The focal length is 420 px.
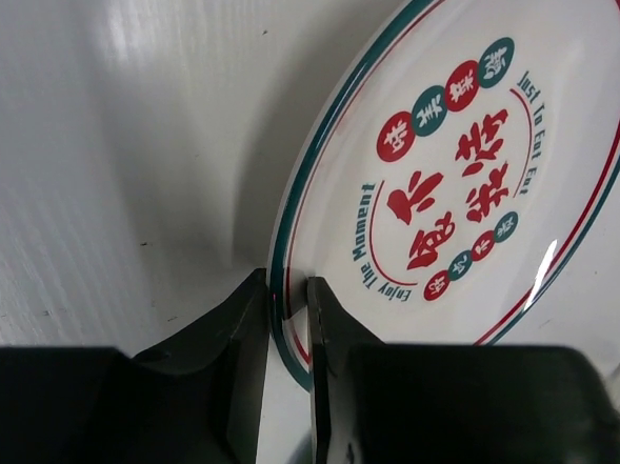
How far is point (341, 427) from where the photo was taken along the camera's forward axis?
4.2cm

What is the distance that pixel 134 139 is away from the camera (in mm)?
112

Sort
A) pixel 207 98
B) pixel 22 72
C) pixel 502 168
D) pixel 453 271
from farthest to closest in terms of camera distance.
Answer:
pixel 453 271, pixel 502 168, pixel 207 98, pixel 22 72

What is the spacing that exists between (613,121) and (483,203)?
0.320ft

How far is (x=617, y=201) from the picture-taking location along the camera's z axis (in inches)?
11.27

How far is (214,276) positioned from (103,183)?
0.049 metres

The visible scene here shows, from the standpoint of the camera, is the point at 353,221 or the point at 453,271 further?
the point at 453,271

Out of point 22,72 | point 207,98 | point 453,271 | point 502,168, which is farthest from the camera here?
point 453,271

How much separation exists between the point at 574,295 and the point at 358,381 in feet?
1.175

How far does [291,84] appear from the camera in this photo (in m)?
0.126

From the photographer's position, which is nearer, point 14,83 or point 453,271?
point 14,83

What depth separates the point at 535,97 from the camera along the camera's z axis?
18.4 centimetres

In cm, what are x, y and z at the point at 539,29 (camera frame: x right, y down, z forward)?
(9.1, -8.0, 16.4)

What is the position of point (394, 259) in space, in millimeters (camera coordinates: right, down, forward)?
(38, 12, 188)

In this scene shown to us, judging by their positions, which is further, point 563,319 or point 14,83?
point 563,319

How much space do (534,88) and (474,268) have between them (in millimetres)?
96

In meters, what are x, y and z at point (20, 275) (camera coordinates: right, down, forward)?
(-0.081, 0.012, 0.113)

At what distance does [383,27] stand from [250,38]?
4.4cm

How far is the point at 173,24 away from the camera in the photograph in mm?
105

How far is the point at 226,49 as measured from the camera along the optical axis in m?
0.113

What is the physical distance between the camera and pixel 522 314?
29.2cm

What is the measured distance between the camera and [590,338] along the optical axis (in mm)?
392

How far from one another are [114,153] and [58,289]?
4.5 centimetres
